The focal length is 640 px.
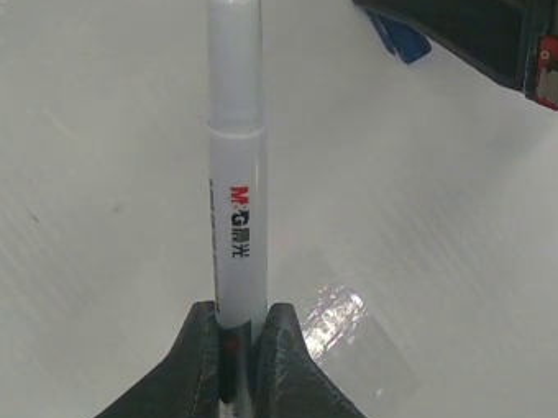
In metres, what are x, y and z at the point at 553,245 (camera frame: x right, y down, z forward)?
(0.112, 0.015, 0.257)

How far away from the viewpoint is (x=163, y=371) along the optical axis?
10.4cm

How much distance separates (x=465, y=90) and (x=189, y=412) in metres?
0.19

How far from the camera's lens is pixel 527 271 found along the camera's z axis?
252 mm

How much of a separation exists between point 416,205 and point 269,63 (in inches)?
2.93

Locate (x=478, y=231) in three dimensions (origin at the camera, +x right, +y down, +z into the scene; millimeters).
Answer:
(77, 9, 245)

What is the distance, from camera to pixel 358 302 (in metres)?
0.23

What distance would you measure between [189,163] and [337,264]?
62 millimetres

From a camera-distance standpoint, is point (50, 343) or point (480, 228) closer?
point (50, 343)

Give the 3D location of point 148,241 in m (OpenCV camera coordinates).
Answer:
(-0.041, 0.010, 0.202)

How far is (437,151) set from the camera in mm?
239

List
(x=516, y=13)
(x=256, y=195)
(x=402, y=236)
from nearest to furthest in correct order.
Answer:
(x=256, y=195), (x=516, y=13), (x=402, y=236)

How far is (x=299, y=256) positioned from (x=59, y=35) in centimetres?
10.4

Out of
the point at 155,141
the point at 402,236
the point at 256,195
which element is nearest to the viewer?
the point at 256,195

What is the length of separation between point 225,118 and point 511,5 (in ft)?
0.36

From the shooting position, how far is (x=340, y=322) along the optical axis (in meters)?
0.22

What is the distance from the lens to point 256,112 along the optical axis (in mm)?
103

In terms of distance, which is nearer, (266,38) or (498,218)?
(266,38)

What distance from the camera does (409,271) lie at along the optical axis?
23.4 cm

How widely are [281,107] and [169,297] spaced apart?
74mm

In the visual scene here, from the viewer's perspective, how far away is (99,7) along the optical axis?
0.649ft

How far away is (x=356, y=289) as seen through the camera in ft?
0.74
